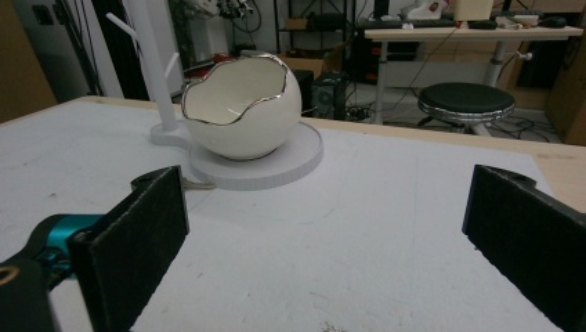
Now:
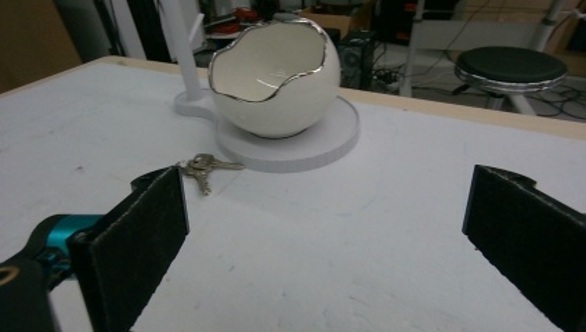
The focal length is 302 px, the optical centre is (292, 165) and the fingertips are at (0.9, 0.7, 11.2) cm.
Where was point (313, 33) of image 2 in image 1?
[275, 66]
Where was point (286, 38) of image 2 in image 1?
[252, 71]
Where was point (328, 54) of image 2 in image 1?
[288, 83]
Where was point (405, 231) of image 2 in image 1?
[362, 234]
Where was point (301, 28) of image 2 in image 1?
[265, 62]
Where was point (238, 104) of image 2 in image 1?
[208, 128]
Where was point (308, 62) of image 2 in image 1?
[272, 91]
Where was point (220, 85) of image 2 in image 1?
[192, 112]
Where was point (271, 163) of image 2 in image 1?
[241, 182]
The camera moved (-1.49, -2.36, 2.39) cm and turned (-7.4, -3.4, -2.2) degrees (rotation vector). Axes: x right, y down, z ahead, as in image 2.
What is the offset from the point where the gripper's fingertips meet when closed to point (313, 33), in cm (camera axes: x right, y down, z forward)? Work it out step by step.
Match in image 1: (275, 66)
Lens distortion: small
With the camera's turn undone = (275, 66) rotated by (7.4, 3.4, 2.2) degrees = (297, 21)
Shift in x = 297 − 313 = -16 px
Pixels from centre = 297 − 292 = 5 px
Depth = (focal length × move right − pixels from centre × move ahead) ÷ shift = (302 × (-1.49) − 5 × 2.39) ÷ (-16) = (-449.98 − 11.95) ÷ (-16) = -461.93 ÷ (-16) = 28.9 cm
Right of the camera = (x − centre x) × depth ÷ focal length = (313 − 292) × 28.9 ÷ 302 = 2.0 cm
Down from the camera = (y − centre y) × depth ÷ focal length = (33 − 165) × 28.9 ÷ 302 = -12.6 cm
Offset = (right, down, depth) − fingertips = (2.0, -12.6, 28.9) − (0.9, 0.7, 11.2) = (1.1, -13.3, 17.7) cm
Between the fingers? no
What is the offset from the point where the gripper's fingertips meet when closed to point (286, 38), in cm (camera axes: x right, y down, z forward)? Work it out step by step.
Match in image 1: (252, 71)
Lens distortion: small
With the camera's turn undone = (252, 71) rotated by (7.4, 3.4, 2.2) degrees = (273, 26)
Shift in x = 273 − 286 = -13 px
Pixels from centre = 273 − 292 = -19 px
Depth = (focal length × move right − pixels from centre × move ahead) ÷ shift = (302 × (-1.49) − (-19) × 2.39) ÷ (-13) = (-449.98 − (-45.41)) ÷ (-13) = -404.57 ÷ (-13) = 31.1 cm
Right of the camera ≈ -0.6 cm
Down from the camera ≈ -13.3 cm
Offset = (right, down, depth) − fingertips = (-0.6, -13.3, 31.1) − (0.9, 0.7, 11.2) = (-1.5, -14.0, 19.9) cm
Between the fingers? no
